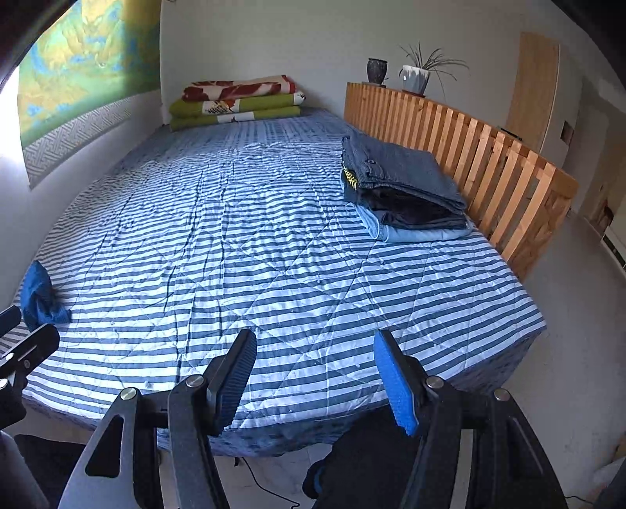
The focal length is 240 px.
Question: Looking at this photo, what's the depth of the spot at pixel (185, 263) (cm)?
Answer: About 40.9 cm.

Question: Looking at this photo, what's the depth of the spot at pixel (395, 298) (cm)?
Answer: About 37.2 cm.

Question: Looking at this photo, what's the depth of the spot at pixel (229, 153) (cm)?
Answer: About 82.1 cm.

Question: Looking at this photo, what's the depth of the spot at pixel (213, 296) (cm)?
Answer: About 36.2 cm.

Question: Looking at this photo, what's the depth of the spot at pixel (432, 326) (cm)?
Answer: About 33.6 cm.

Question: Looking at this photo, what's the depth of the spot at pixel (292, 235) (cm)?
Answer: About 46.5 cm.

